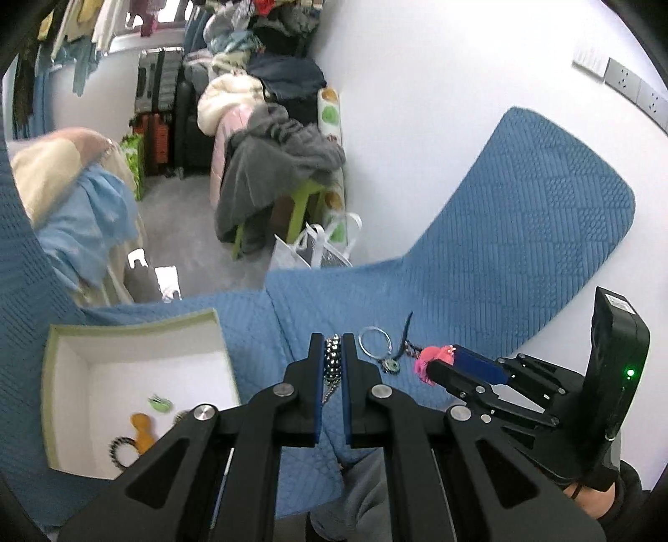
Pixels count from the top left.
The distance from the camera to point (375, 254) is 35.2 inches.
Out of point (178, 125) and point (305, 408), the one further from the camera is point (178, 125).
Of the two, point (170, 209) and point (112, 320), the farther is point (170, 209).
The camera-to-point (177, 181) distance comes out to 51.1 inches.
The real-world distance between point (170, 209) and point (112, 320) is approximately 41.2 inches.
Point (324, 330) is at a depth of 16.7 inches.
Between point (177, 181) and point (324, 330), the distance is 56.5 inches.
